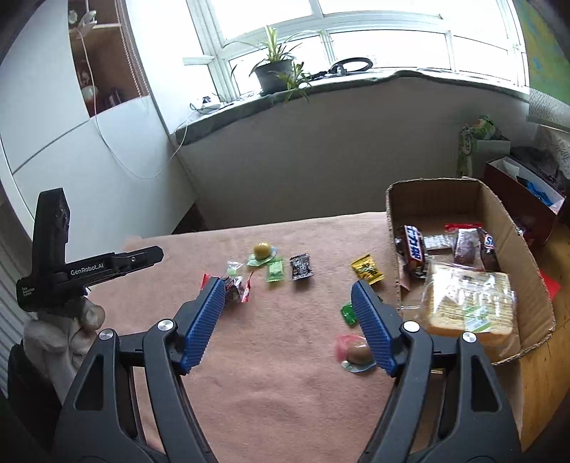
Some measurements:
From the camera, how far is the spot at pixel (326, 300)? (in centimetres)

About 24.7 cm

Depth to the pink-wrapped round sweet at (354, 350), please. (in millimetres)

About 180 mm

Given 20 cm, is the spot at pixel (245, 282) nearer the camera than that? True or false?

False

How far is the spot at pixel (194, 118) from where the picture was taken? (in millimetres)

About 826 mm

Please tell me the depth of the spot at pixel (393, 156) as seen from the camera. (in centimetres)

About 67.5 cm

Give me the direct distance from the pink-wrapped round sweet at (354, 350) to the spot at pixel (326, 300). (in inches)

About 3.0 in

